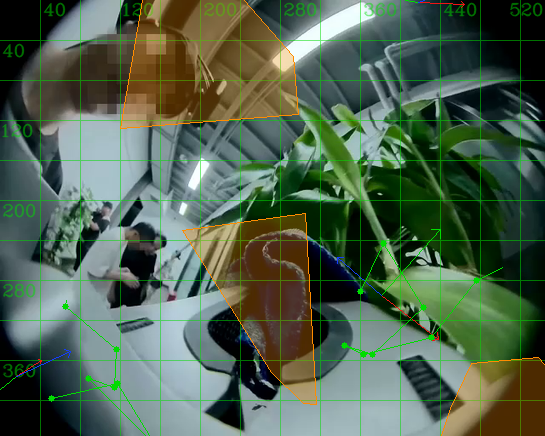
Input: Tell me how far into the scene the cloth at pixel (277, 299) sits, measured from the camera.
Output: around 7cm
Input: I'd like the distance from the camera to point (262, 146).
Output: around 229cm
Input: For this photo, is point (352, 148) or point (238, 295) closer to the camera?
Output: point (238, 295)
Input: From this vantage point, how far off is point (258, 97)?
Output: around 155cm
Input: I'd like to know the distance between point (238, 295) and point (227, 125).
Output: around 275cm
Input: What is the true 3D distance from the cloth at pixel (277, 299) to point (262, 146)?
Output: around 262cm
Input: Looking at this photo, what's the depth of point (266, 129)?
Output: around 202cm
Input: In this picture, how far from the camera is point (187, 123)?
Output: around 206cm
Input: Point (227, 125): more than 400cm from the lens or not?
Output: no
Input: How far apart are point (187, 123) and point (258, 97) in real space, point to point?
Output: around 164cm
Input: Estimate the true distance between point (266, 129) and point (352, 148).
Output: around 153cm
